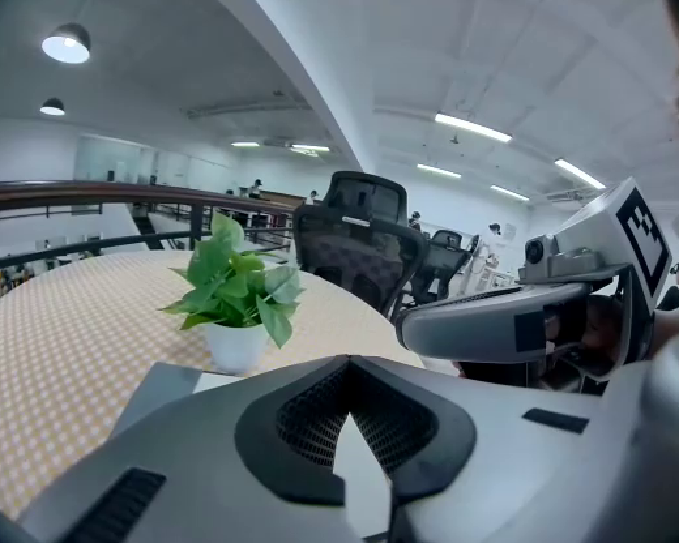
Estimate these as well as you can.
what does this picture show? a gripper's view of a round table with a checked cloth and a potted green plant, in a big white room with office chairs and another gripper device on the right.
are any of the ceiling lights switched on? yes, several of the ceiling lights are lit.
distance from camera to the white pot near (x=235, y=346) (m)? 0.25 metres
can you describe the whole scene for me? a grey and black gripper fills the bottom of the view, facing a round table with a checked cloth and a leafy plant in a white pot. black mesh office chairs stand behind the table, and a similar device with a black and white marker is being held on the right. beyond a railing there's a large white room with bright ceiling lights and a few people in the background.
